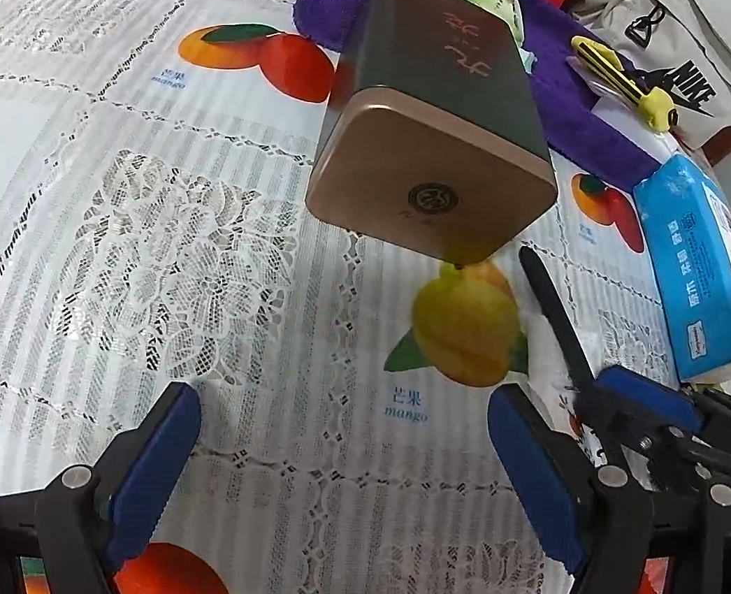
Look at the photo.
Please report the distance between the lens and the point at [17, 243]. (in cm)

Its depth is about 11 cm.

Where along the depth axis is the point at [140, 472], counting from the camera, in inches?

It's 3 in away.

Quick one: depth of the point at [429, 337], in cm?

Around 16 cm.

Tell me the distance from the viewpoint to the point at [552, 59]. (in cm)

Around 33 cm.

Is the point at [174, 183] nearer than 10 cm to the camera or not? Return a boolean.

False

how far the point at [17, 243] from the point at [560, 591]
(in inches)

roughly 10 in

